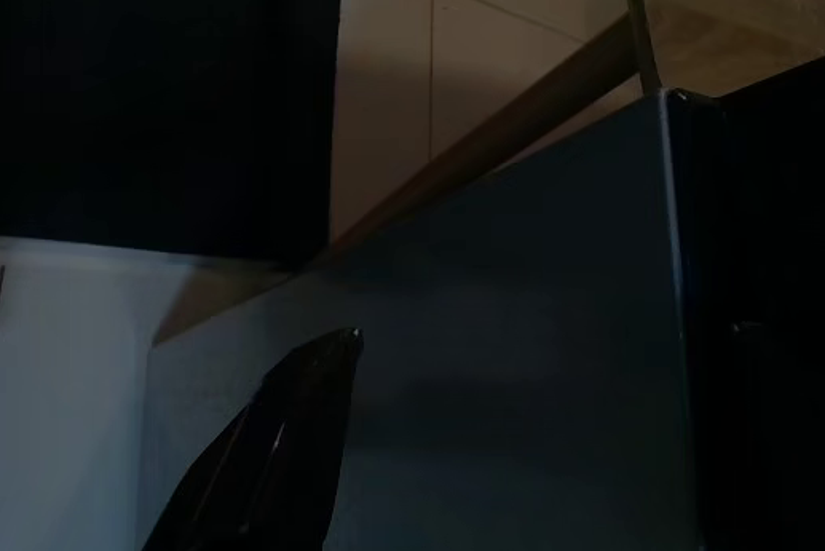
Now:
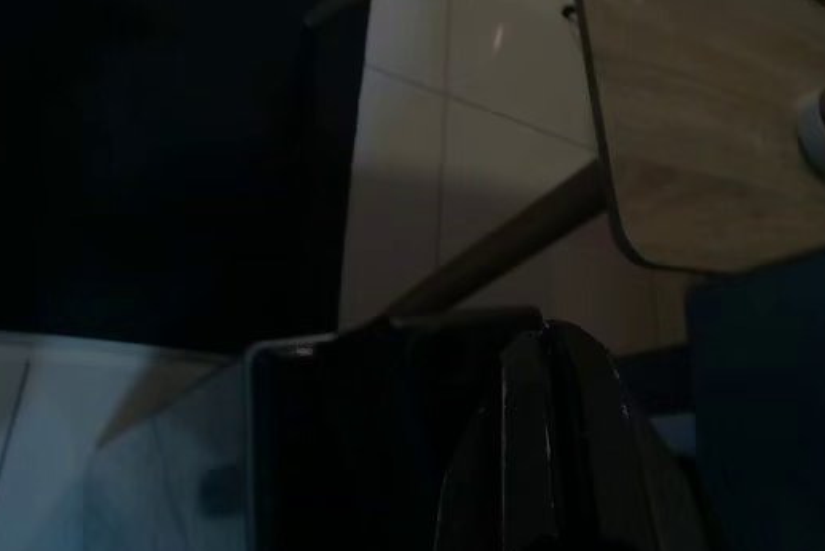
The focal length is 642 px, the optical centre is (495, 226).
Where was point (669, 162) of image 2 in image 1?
[707, 10]
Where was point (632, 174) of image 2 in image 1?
[669, 20]
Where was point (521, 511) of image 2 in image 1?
on the gripper
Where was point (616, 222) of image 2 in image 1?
[652, 73]
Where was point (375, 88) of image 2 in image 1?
out of view
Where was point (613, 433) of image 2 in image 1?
on the gripper
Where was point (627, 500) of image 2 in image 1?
on the gripper
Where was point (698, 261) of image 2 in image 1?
hidden
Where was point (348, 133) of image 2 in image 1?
[330, 23]
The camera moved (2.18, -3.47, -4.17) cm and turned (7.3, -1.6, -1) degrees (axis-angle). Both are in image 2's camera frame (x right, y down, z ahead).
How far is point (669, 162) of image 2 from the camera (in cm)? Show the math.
Same point in image 1: (707, 10)
Lens distortion: small
Corrected for the turn = (707, 10) rotated by (-7.3, 1.6, 1) degrees = (723, 100)
Disparity in y = 100 − 162 = -62 px
Pixels from centre = 100 − 226 = -126 px
Depth = (focal length × move down − pixels from centre × move ahead) ÷ disparity = (642 × (-3.47) − (-126) × (-4.17)) ÷ (-62) = (-2227.74 − 525.42) ÷ (-62) = -2753.16 ÷ (-62) = 44.4 cm
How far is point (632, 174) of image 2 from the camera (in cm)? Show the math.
Same point in image 1: (669, 20)
Lens distortion: small
Corrected for the turn = (669, 20) rotated by (-7.3, 1.6, 1) degrees = (685, 109)
Disparity in y = 109 − 174 = -65 px
Pixels from centre = 109 − 226 = -117 px
Depth = (focal length × move down − pixels from centre × move ahead) ÷ disparity = (642 × (-3.47) − (-117) × (-4.17)) ÷ (-65) = (-2227.74 − 487.89) ÷ (-65) = -2715.63 ÷ (-65) = 41.8 cm
